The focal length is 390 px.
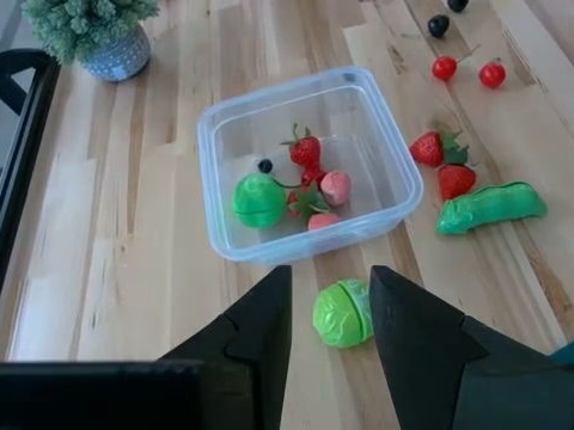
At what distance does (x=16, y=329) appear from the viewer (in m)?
0.38

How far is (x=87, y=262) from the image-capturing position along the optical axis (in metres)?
0.40

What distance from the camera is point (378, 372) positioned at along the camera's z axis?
0.29 metres

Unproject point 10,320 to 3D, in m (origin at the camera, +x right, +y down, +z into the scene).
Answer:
(-0.270, 0.104, 0.385)

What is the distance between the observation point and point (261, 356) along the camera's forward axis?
62mm

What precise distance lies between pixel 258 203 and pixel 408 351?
28.1 centimetres

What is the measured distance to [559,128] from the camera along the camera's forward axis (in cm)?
37.4

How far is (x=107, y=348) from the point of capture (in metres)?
0.35

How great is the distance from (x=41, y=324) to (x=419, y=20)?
556 millimetres

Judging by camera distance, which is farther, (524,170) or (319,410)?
(524,170)

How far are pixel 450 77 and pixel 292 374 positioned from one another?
36.2 cm

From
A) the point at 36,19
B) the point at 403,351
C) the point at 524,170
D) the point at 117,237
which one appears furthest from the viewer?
the point at 36,19

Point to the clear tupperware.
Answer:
(306,161)

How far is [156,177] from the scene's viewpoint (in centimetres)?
44.6

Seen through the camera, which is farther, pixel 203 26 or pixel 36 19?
pixel 203 26

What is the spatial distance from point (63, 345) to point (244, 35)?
0.45m

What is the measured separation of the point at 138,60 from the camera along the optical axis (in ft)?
1.75

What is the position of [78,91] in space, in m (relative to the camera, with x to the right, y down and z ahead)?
(-0.294, -0.175, 0.557)
